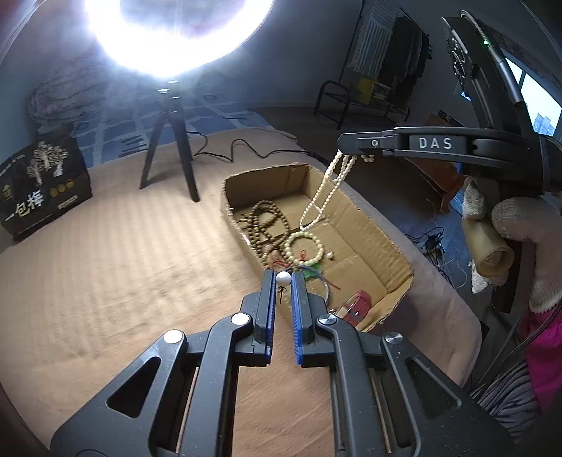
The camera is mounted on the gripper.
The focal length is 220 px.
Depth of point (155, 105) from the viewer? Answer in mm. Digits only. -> 686
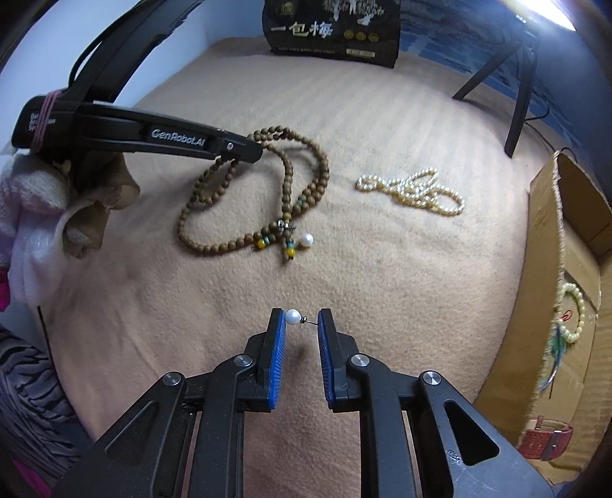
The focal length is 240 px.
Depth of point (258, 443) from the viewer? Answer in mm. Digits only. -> 112
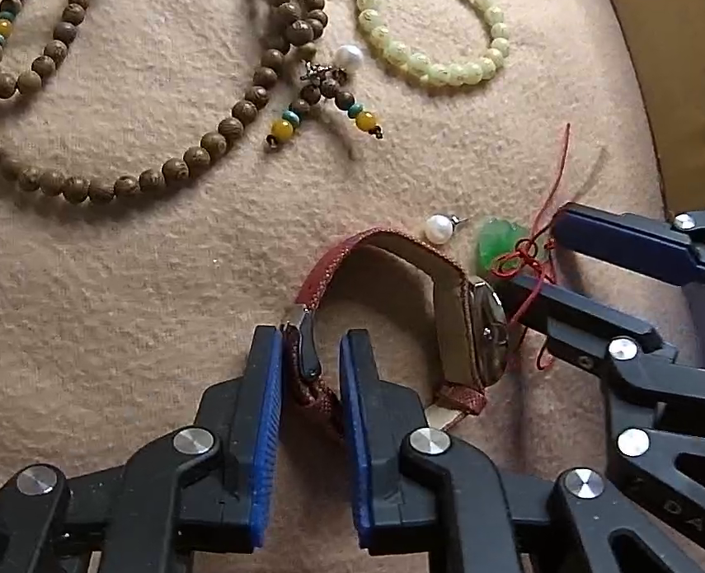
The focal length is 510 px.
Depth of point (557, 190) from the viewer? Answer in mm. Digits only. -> 177
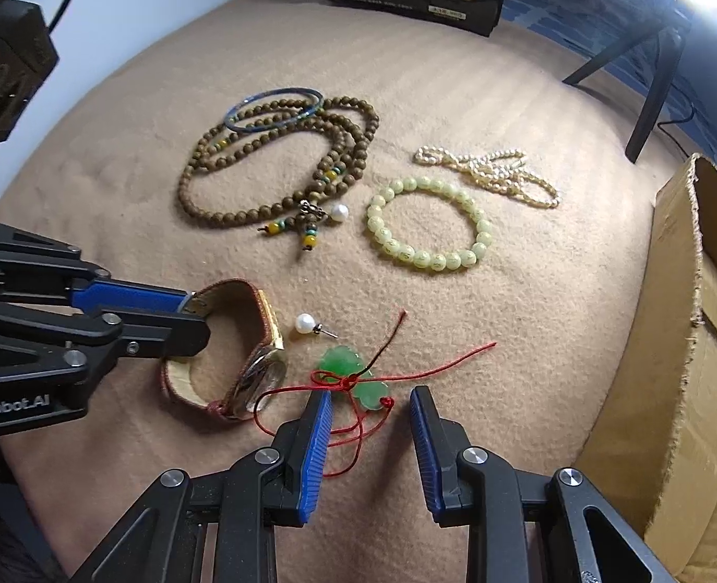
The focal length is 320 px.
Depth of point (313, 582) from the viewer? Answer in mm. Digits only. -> 93
